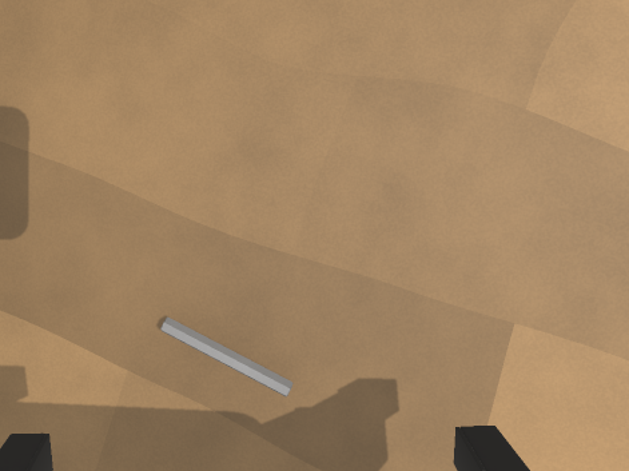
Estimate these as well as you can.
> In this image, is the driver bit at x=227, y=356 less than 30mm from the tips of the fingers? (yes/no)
No.
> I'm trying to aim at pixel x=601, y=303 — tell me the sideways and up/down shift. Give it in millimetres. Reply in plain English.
The lateral and vertical move bringing the gripper in line with pixel x=601, y=303 is 99mm right and 24mm up.
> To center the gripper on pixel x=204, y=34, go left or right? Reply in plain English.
Pixel x=204, y=34 is positioned to the gripper's left.
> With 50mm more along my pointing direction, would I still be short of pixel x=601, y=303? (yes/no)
No.
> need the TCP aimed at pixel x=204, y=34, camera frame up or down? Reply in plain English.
In image space, the end effector points at pixel x=204, y=34 after moving up.
